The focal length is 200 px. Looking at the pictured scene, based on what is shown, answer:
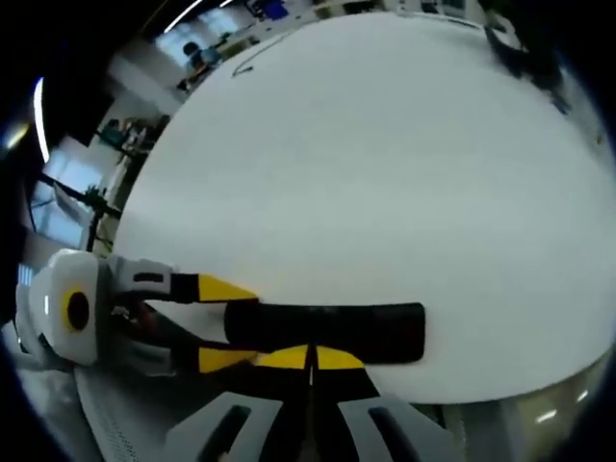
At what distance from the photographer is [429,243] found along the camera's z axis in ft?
0.417

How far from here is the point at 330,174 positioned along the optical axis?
176 mm

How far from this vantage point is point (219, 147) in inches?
10.94

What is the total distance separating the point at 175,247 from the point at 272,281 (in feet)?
0.597

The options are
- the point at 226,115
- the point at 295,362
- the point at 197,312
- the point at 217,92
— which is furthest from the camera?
the point at 217,92

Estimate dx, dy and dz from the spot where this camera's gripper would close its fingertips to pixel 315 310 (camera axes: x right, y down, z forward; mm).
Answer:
(-8, -12, 9)

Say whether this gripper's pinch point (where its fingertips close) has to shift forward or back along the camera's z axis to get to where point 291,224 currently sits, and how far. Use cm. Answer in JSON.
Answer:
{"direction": "forward", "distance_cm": 4.9}

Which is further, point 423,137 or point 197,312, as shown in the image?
point 197,312

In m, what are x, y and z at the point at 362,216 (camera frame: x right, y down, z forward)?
(0.041, -0.024, 0.154)

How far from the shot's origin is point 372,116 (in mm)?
179

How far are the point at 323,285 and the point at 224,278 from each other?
104 mm

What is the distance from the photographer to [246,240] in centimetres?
19.2

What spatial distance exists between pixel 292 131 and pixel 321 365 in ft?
0.783

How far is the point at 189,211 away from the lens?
0.256 metres

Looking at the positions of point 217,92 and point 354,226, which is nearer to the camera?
point 354,226

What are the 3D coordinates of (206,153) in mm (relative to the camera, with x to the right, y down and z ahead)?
(-180, -163, 293)

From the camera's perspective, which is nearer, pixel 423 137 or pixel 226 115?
pixel 423 137

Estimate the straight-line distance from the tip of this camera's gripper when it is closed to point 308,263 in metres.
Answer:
0.055

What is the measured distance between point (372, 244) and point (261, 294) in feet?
0.327

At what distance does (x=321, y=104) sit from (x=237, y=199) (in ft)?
0.535

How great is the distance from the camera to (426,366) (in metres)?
0.103

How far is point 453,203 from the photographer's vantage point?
126 mm

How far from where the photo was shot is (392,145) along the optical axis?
0.160m

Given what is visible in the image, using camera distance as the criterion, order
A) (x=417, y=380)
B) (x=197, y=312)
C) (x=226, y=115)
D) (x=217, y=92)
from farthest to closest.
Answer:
(x=217, y=92) → (x=226, y=115) → (x=197, y=312) → (x=417, y=380)

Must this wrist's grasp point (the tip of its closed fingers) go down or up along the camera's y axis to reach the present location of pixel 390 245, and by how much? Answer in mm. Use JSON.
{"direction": "up", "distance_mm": 56}

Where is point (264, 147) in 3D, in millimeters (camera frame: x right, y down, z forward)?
(-57, -124, 228)

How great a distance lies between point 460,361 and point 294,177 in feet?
0.696
